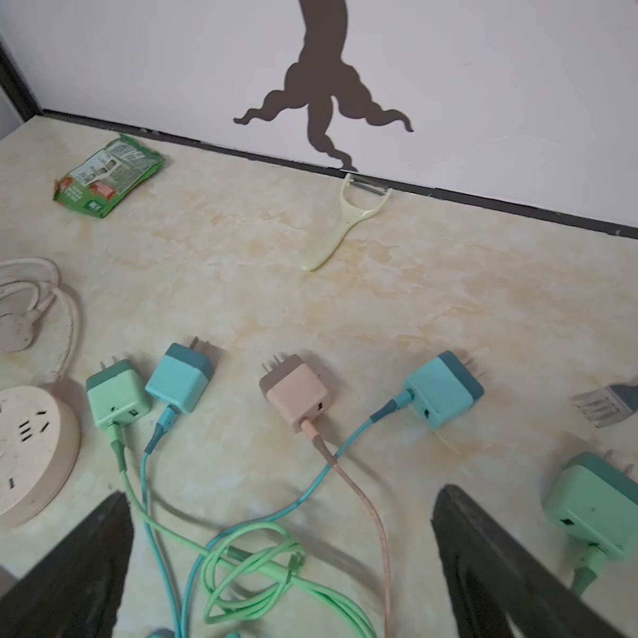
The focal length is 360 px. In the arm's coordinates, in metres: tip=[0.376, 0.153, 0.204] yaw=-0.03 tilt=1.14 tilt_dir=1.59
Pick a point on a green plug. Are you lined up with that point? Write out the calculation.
Green plug: at (600, 506)
Where the gripper would land if lowered straight down: (306, 568)
Error right in the image ≈ 0.185 m
Error up in the image ≈ 0.025 m
Image right, in the arm's axes = (cos(yaw), sin(yaw)) = (cos(-0.03), sin(-0.03)) = (1.000, -0.030)
Image up, in the arm's axes = (-sin(yaw), cos(yaw)) = (0.030, 1.000)
Move = error right × image right + error up × image up = 0.185 × (1.000, -0.030) + 0.025 × (0.030, 1.000) = (0.186, 0.019) m
Goal = tip + move = (0.376, 0.153) + (0.186, 0.019) = (0.562, 0.172) m
Distance to move = √(0.186² + 0.019²) = 0.187 m
Lined up (within 0.02 m)? 0.187 ≥ 0.02, so no
